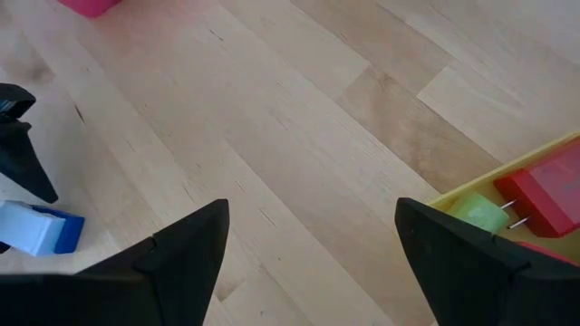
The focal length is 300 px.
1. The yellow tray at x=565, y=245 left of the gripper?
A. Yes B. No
B
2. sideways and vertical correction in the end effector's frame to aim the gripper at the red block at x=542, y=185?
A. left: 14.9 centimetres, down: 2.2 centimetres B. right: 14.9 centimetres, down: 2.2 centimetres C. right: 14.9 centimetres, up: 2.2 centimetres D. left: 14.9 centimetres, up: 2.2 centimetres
B
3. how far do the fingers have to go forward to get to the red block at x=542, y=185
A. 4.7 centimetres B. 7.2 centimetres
B
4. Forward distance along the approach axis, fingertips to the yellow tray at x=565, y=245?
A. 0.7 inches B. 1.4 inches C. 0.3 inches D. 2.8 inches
D
